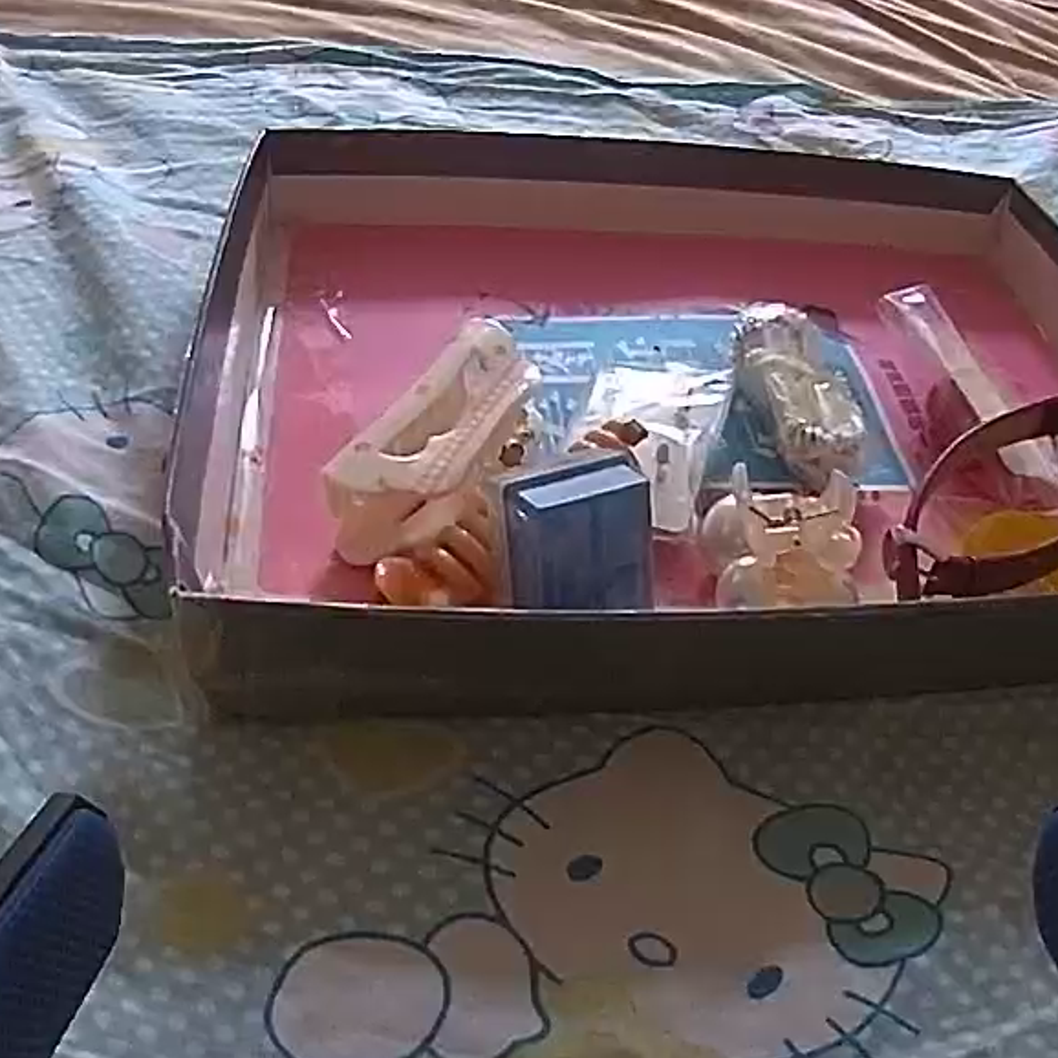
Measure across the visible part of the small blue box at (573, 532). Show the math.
Actual size ≈ 3.3 cm
Endpoints: (502, 536), (652, 529)
Size in pixels = √((652 − 502)² + (536 − 529)²) = 150 px
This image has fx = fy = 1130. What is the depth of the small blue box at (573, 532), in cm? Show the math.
Distance = focal length × actual size / size in pixels = 1130 × 3.3 / 150 = 24.9 cm
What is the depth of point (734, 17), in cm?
64.0
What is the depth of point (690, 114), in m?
0.507
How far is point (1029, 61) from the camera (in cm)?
65.6
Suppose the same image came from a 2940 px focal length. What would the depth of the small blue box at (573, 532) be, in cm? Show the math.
Distance = focal length × actual size / size in pixels = 2940 × 3.3 / 150 = 64.7 cm
